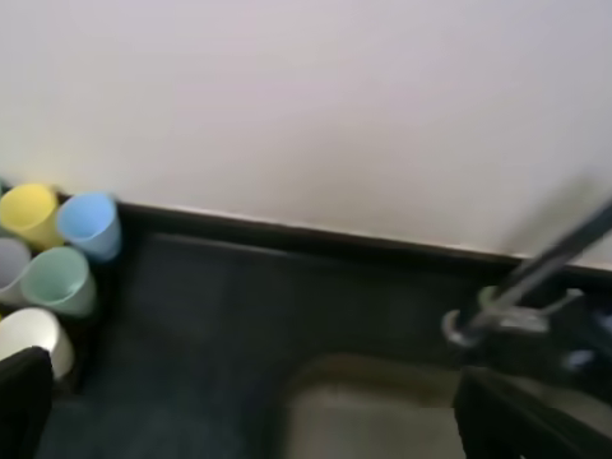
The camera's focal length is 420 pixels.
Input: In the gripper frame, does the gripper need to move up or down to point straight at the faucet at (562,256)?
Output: down
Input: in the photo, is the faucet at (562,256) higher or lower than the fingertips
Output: higher
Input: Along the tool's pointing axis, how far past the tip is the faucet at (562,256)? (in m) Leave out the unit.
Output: 0.284
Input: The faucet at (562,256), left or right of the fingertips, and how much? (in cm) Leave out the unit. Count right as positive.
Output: 29.8
